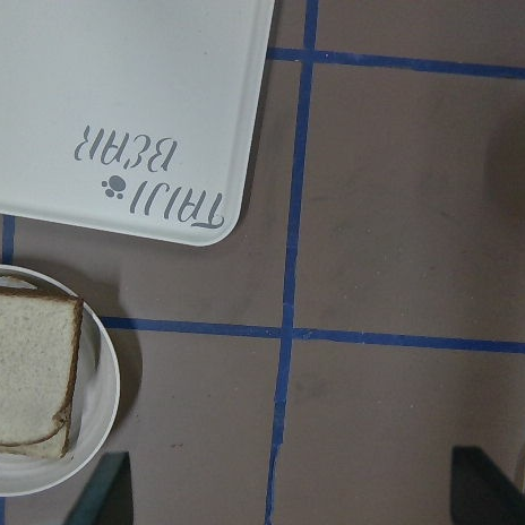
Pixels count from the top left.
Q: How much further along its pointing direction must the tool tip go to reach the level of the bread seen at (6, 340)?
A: 25.2 cm
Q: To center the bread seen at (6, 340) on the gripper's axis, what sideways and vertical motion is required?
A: left by 20.4 cm and down by 2.4 cm
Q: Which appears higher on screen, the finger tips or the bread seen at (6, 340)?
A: the bread seen at (6, 340)
